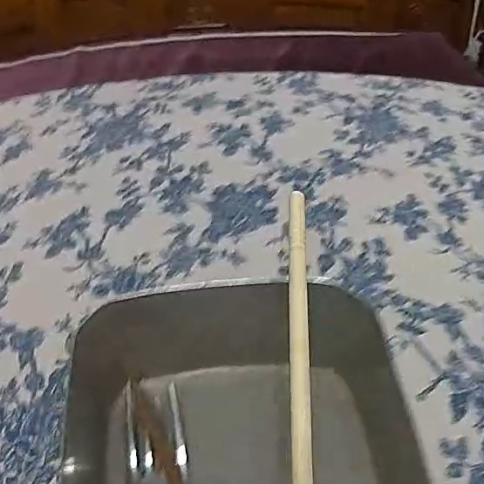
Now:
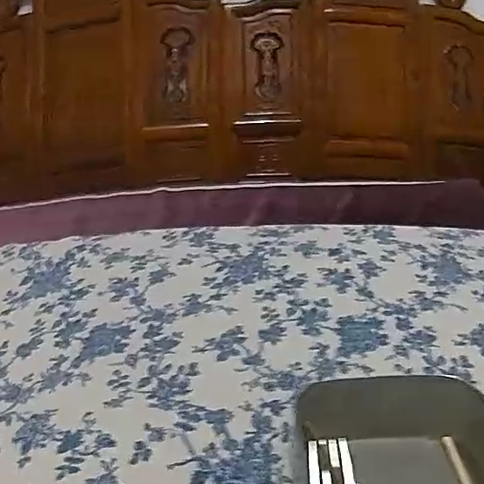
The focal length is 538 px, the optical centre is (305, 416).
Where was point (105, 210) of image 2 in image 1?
[7, 80]
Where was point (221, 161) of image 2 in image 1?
[146, 15]
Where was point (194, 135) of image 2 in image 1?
out of view
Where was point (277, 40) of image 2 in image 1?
out of view
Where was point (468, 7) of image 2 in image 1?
out of view
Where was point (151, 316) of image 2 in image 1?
out of view
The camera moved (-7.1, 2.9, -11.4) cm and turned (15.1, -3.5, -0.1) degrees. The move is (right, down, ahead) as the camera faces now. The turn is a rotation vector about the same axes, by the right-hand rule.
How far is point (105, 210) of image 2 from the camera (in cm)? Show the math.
Match in image 1: (7, 80)
Lens distortion: too large to triangulate
Depth ≈ 104.3 cm
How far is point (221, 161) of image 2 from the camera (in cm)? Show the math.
Match in image 1: (146, 15)
Lens distortion: too large to triangulate
Depth ≈ 117.7 cm
